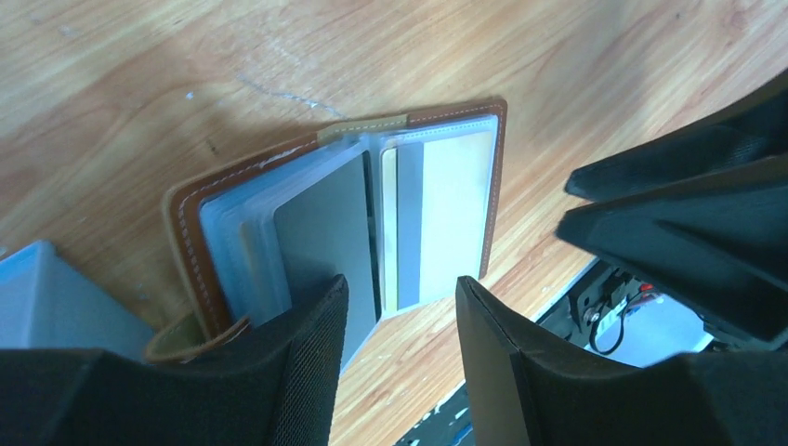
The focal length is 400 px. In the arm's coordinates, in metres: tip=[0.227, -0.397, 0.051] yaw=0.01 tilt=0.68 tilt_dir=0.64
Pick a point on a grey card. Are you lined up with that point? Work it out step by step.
Grey card: pixel (325, 223)
Where the gripper would land if it went straight down: (370, 250)
Error right in the picture ≈ -0.023 m
Error up in the picture ≈ 0.024 m
Picture right, in the arm's axes = (cos(yaw), sin(yaw)) = (cos(0.01), sin(0.01)) = (1.000, 0.010)
Picture up, in the arm's axes = (-sin(yaw), cos(yaw)) = (-0.010, 1.000)
Move = error right × picture right + error up × picture up = -0.023 × (1.000, 0.010) + 0.024 × (-0.010, 1.000) = (-0.023, 0.024) m
New position = tip + move = (0.227, -0.397) + (-0.023, 0.024) = (0.204, -0.373) m
Length of the move = √((-0.023)² + 0.024²) = 0.033 m
Lined up (within 0.02 m)? 0.033 ≥ 0.02, so no
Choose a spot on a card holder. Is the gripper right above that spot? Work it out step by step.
Card holder: pixel (186, 223)
Where the gripper would land if it went straight down: (370, 250)
Error right in the picture ≈ -0.064 m
Error up in the picture ≈ 0.038 m
Picture right, in the arm's axes = (cos(yaw), sin(yaw)) = (cos(0.01), sin(0.01)) = (1.000, 0.010)
Picture up, in the arm's axes = (-sin(yaw), cos(yaw)) = (-0.010, 1.000)
Move = error right × picture right + error up × picture up = -0.064 × (1.000, 0.010) + 0.038 × (-0.010, 1.000) = (-0.064, 0.037) m
New position = tip + move = (0.227, -0.397) + (-0.064, 0.037) = (0.163, -0.360) m
Length of the move = √((-0.064)² + 0.037²) = 0.074 m
Lined up (within 0.02 m)? 0.074 ≥ 0.02, so no
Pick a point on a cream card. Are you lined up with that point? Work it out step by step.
Cream card: pixel (455, 209)
Where the gripper would land if it went straight down: (370, 250)
Error right in the picture ≈ 0.047 m
Error up in the picture ≈ 0.006 m
Picture right, in the arm's axes = (cos(yaw), sin(yaw)) = (cos(0.01), sin(0.01)) = (1.000, 0.010)
Picture up, in the arm's axes = (-sin(yaw), cos(yaw)) = (-0.010, 1.000)
Move = error right × picture right + error up × picture up = 0.047 × (1.000, 0.010) + 0.006 × (-0.010, 1.000) = (0.047, 0.006) m
New position = tip + move = (0.227, -0.397) + (0.047, 0.006) = (0.274, -0.391) m
Length of the move = √(0.047² + 0.006²) = 0.047 m
Lined up (within 0.02 m)? 0.047 ≥ 0.02, so no
